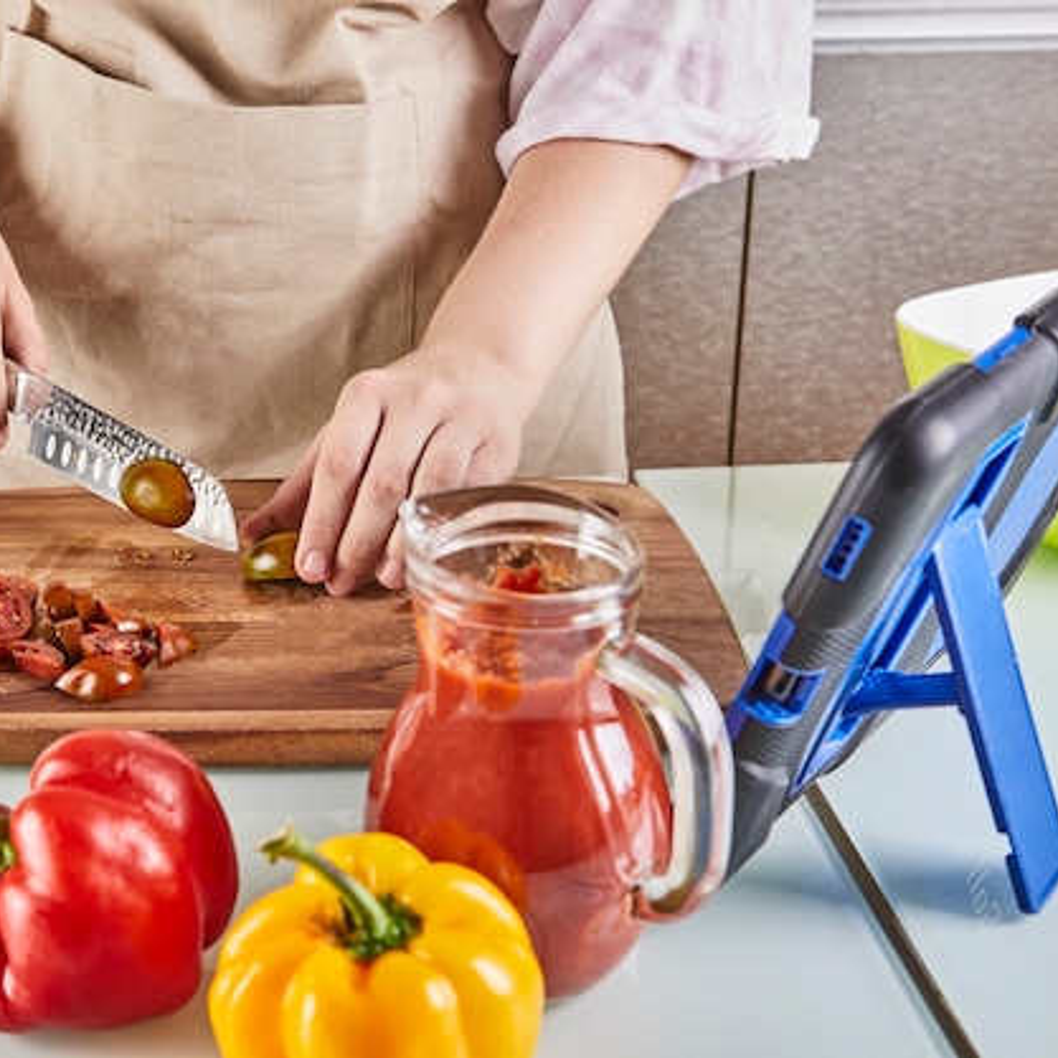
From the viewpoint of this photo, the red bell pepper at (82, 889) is 100 centimeters away.
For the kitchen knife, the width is 4 centimeters.
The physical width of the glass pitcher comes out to 12 centimeters.
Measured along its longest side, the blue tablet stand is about 14 centimeters.
